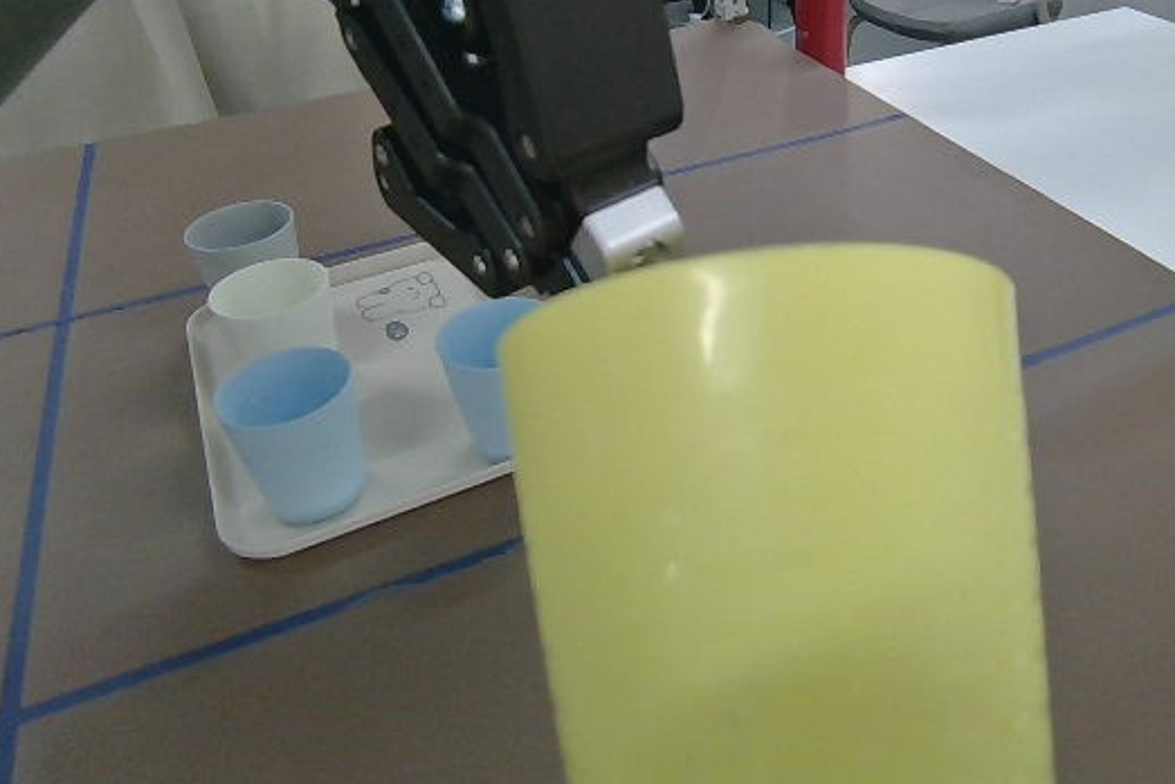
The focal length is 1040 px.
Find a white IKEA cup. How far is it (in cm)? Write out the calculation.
Pixel: (246, 232)
Edges: (192, 253), (292, 220)
Apparent size = √((292 − 192)² + (253 − 220)²) = 105 px
Physical size ≈ 7.3 cm
Distance = focal length × physical size ÷ apparent size = 1040 × 7.3 ÷ 105 = 72.3 cm
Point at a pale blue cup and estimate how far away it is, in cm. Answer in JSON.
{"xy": [470, 338], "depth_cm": 64.1}
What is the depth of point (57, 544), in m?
0.612
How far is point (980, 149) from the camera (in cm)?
124.5
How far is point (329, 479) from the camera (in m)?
0.599
